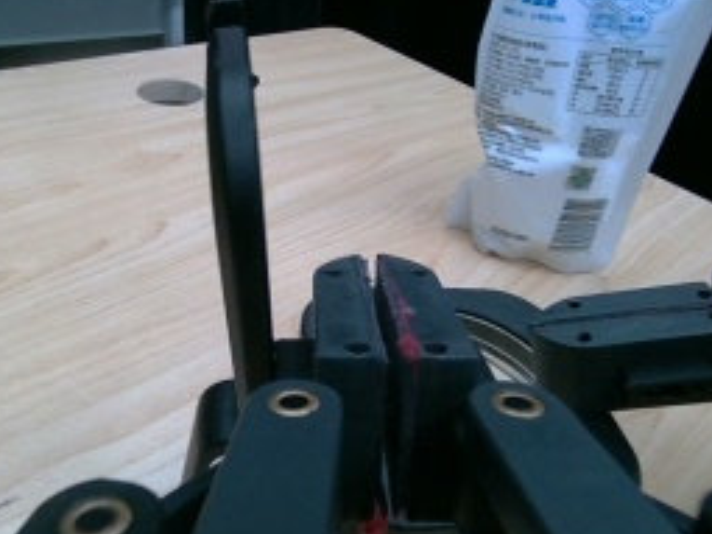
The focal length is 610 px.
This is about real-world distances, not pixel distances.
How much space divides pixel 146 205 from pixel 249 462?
294 mm

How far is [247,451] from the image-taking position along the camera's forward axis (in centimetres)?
6.2

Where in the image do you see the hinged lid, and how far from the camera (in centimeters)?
(235,202), 8.1 centimeters

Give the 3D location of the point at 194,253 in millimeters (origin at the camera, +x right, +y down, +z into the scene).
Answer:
(-83, -7, 304)

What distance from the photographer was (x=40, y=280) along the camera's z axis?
0.881 ft

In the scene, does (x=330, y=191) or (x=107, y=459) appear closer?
(x=107, y=459)

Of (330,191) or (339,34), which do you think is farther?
(339,34)

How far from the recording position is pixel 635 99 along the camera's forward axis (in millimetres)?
287

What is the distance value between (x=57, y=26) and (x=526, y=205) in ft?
5.085

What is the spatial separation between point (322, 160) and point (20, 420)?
0.822 feet

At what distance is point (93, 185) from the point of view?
33.5cm

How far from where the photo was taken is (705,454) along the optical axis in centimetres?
25.6

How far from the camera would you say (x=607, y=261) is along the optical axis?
34.5cm

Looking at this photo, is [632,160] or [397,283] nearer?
[397,283]

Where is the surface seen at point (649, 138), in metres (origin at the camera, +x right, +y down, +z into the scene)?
(0.140, -0.062, 0.302)

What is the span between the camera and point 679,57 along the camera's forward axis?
276 mm

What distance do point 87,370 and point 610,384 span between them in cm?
18.9

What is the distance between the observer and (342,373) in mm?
79
